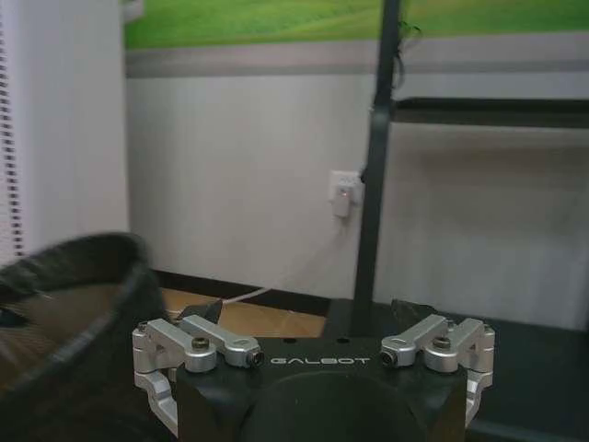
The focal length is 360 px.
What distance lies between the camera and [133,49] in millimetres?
1105

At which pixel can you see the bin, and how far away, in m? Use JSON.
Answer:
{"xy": [75, 267], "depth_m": 0.403}

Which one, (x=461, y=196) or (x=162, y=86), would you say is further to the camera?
(x=162, y=86)

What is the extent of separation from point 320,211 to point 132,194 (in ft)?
2.118

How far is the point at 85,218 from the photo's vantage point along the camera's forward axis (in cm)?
79.8

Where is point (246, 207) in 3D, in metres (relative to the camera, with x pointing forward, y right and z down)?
(1.106, -0.139, -0.056)

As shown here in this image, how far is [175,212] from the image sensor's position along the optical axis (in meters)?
1.182

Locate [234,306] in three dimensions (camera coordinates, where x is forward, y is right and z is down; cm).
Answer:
(112.8, -18.0, 25.0)

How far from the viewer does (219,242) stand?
1.156m

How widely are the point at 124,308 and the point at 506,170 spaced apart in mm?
918

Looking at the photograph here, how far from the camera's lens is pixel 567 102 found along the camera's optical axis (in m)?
0.585

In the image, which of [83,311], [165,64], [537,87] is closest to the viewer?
[83,311]

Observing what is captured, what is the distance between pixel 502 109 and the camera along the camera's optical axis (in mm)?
617

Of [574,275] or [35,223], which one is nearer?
[35,223]

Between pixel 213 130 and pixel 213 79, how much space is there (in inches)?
5.72

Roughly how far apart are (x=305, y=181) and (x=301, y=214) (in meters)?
0.095

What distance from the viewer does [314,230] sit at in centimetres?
105.5

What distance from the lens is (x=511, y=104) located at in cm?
60.7
